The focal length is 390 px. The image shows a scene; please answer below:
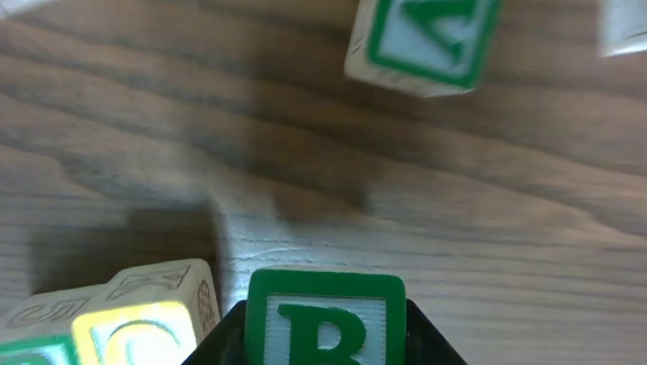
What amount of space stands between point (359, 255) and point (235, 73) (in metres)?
0.072

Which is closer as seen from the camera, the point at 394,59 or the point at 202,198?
the point at 394,59

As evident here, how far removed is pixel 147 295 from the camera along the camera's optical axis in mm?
105

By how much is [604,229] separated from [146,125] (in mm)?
161

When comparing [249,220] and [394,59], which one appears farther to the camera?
[249,220]

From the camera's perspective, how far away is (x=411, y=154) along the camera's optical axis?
130 millimetres

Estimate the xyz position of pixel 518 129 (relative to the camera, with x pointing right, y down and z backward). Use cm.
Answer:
(6.5, -1.8, -13.2)

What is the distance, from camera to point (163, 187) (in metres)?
0.124

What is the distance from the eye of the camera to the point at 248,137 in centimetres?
12.4

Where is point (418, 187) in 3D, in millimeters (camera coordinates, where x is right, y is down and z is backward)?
(32, 2, -132)

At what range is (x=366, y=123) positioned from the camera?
0.416ft

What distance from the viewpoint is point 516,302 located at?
0.144 meters

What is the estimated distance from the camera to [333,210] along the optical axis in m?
0.131

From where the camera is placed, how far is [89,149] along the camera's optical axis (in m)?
0.120

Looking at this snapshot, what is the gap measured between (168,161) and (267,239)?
0.040 m

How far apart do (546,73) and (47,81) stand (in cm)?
15.6

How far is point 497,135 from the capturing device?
13.2cm

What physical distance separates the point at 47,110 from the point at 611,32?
0.583 feet

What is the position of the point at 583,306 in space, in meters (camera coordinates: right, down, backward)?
(0.097, 0.046, -0.147)

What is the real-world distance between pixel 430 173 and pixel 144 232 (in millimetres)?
96

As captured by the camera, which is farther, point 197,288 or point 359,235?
point 359,235
